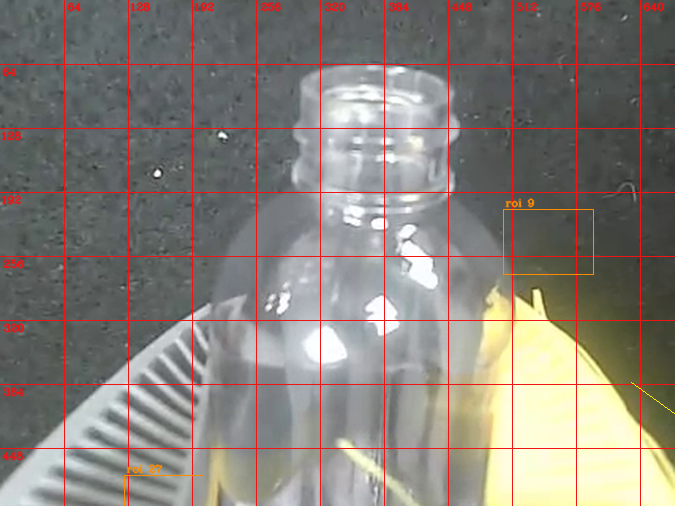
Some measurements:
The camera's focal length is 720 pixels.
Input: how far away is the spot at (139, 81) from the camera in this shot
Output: 0.139m.
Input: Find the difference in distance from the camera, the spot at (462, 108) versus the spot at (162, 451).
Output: 0.041m.
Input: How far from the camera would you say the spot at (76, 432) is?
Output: 0.095m.
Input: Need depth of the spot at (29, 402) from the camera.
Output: 0.161m.
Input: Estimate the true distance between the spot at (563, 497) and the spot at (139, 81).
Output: 0.104m.
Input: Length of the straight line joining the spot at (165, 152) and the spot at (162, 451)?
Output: 0.067m.
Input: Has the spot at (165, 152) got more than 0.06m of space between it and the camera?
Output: Yep.
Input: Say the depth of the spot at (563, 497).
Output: 0.087m.
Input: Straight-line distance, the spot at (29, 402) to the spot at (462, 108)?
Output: 0.112m.
